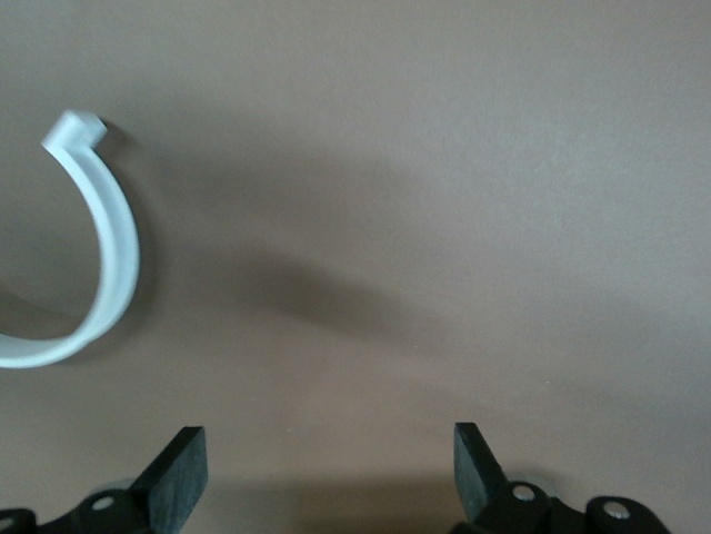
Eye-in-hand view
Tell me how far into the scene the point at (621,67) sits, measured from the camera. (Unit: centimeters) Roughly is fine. 23
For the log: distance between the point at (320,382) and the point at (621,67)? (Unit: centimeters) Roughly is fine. 25
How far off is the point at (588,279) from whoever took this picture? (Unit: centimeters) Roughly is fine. 26
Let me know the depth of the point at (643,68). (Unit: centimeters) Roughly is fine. 23
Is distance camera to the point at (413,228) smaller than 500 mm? Yep.
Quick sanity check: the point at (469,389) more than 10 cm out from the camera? Yep.
